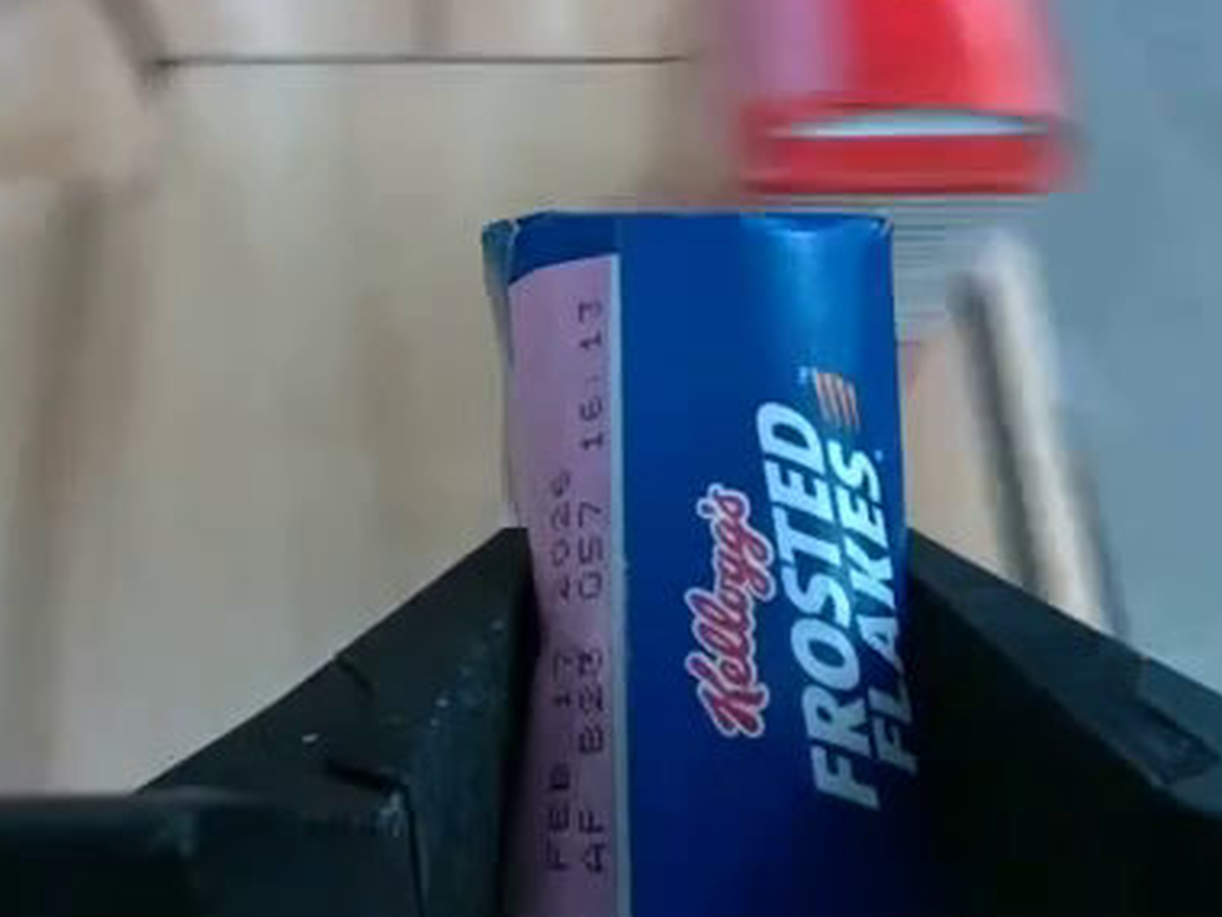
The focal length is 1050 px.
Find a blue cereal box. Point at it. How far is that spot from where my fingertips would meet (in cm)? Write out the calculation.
Where the fingertips would meet: at (736, 583), depth ≈ 10.9 cm
Blue cereal box: at (718, 867), depth ≈ 7.9 cm
Forward = object depth - fingertip depth = 7.9 - 10.9 = -3.0 cm
Right of the fingertips ≈ -0.4 cm
Down from the fingertips ≈ 1.7 cm
Distance = sqrt(forward^2 + right^2 + down^2) = sqrt((-3.0)^2 + (-0.4)^2 + 1.7^2) = 3.5 cm
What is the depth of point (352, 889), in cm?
5.2
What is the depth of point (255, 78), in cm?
26.1
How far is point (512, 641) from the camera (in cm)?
8.5
